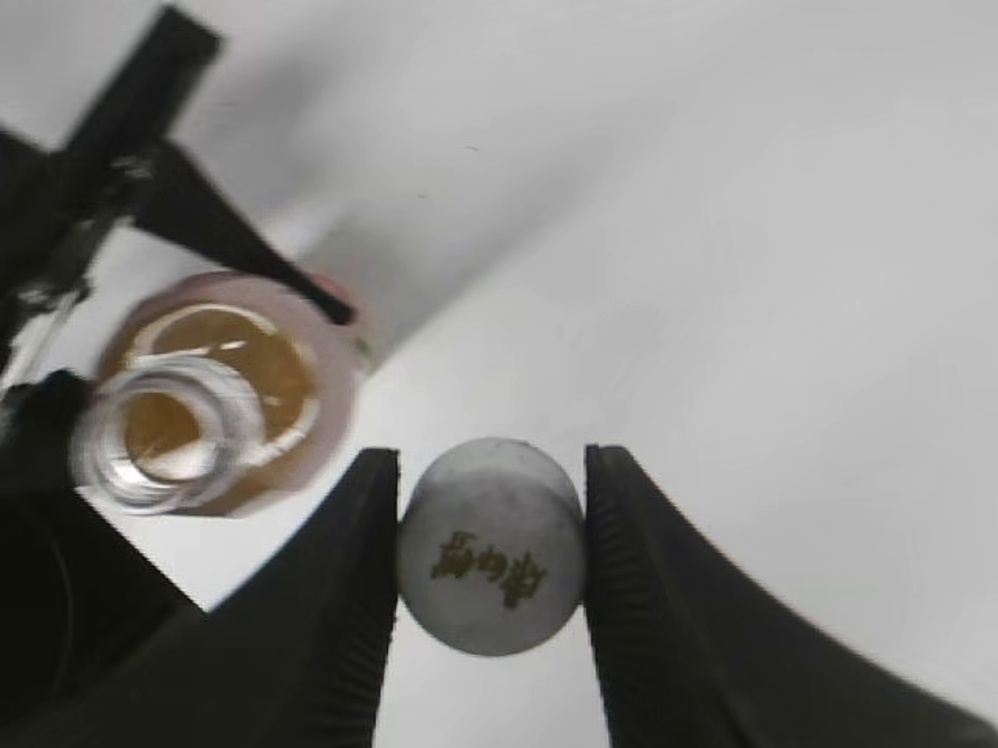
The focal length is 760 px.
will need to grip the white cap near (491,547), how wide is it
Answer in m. Approx. 0.027 metres
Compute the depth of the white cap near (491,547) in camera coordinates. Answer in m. Approx. 0.106 metres
